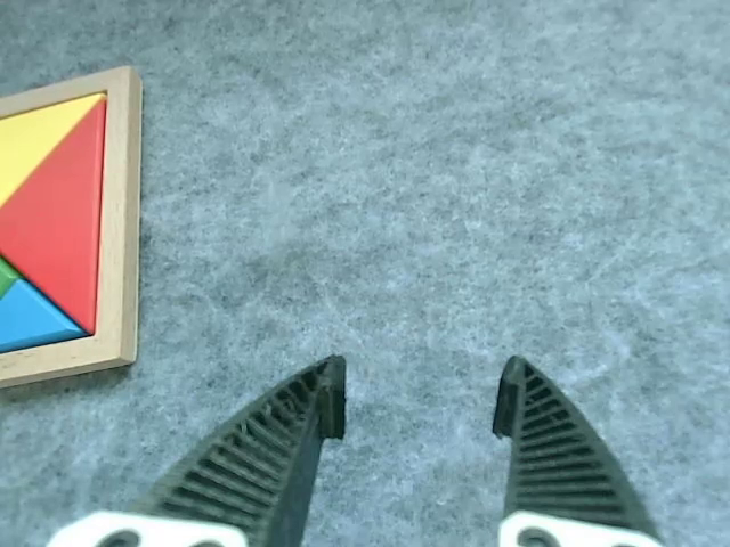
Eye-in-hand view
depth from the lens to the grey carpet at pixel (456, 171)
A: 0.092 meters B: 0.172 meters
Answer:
B: 0.172 meters
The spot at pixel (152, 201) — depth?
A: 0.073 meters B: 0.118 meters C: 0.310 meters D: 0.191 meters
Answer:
D: 0.191 meters
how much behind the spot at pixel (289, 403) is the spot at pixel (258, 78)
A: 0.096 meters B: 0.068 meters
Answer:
A: 0.096 meters
